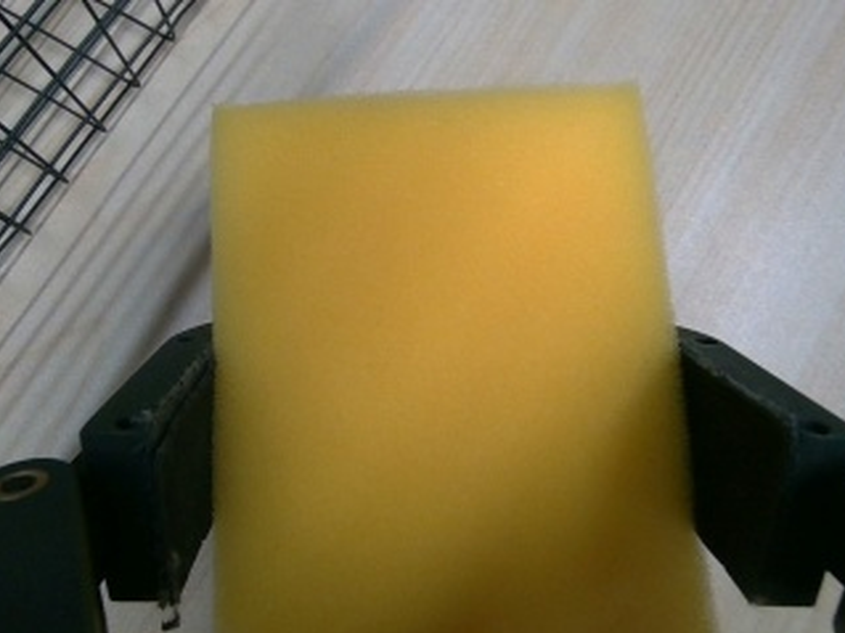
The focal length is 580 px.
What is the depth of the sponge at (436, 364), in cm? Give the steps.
Actual size ~ 6.6 cm
Edges: (217, 370), (675, 359)
Size in pixels = sqrt((675 - 217)**2 + (370 - 359)**2) = 458 px
Distance from the camera = focal length * actual size / size in pixels = 580 * 6.6 / 458 = 8.4 cm
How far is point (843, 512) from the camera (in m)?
0.065
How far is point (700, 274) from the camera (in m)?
0.125
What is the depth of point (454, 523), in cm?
7.7
